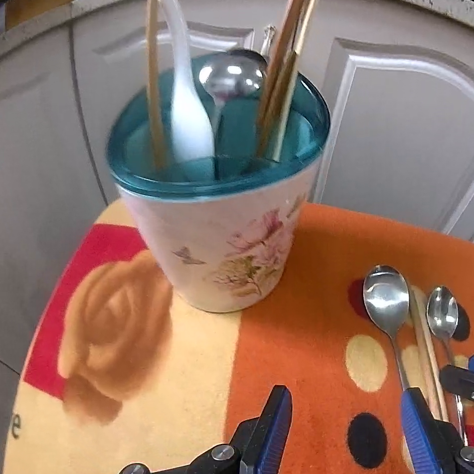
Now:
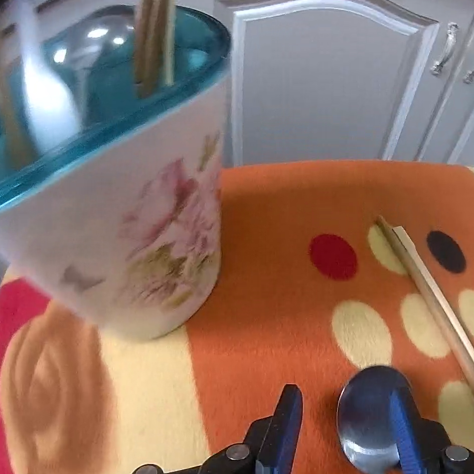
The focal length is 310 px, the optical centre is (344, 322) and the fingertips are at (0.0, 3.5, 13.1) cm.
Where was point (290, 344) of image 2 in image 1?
[312, 351]
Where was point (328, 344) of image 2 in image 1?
[339, 360]
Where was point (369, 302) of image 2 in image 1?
[379, 341]
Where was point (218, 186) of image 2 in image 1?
[296, 225]
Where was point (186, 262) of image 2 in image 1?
[259, 270]
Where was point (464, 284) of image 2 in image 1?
[459, 350]
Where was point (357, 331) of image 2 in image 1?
[363, 358]
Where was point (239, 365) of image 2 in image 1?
[270, 353]
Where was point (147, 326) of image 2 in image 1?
[215, 302]
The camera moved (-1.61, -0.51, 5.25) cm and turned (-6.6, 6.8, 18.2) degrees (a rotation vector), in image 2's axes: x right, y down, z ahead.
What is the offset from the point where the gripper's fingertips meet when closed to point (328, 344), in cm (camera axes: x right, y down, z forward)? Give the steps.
Match in image 1: (339, 360)
Lens distortion: small
Without the rotation = (339, 360) rotated by (6.6, -6.8, -18.2) degrees = (309, 330)
Disparity in x = 309 - 328 = -19 px
Pixels from centre = 309 - 344 = -35 px
Depth = (focal length * move right - pixels from centre * move ahead) / disparity = (310 * (-1.61) - (-35) * 5.25) / (-19) = (-499.1 - (-183.75)) / (-19) = -315.35 / (-19) = 16.6 cm
Right of the camera = (x - centre x) * depth / focal length = (328 - 344) * 16.6 / 310 = -0.9 cm
Down from the camera = (y - centre y) * depth / focal length = (344 - 322) * 16.6 / 310 = 1.2 cm
From the fingertips = (right, down, depth) - fingertips = (-0.9, 1.2, 16.6) - (0.0, 3.5, 13.1) = (-0.9, -2.3, 3.5) cm
Between the fingers? no
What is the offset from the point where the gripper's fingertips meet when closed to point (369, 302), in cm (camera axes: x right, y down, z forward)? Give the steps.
Match in image 1: (379, 341)
Lens distortion: small
Without the rotation = (379, 341) rotated by (6.6, -6.8, -18.2) degrees = (341, 300)
Disparity in x = 341 - 369 = -28 px
Pixels from centre = 341 - 344 = -3 px
Depth = (focal length * move right - pixels from centre * move ahead) / disparity = (310 * (-1.61) - (-3) * 5.25) / (-28) = (-499.1 - (-15.75)) / (-28) = -483.35 / (-28) = 17.3 cm
Right of the camera = (x - centre x) * depth / focal length = (369 - 344) * 17.3 / 310 = 1.4 cm
Down from the camera = (y - centre y) * depth / focal length = (302 - 322) * 17.3 / 310 = -1.1 cm
From the fingertips = (right, down, depth) - fingertips = (1.4, -1.1, 17.3) - (0.0, 3.5, 13.1) = (1.4, -4.6, 4.2) cm
Between the fingers? no
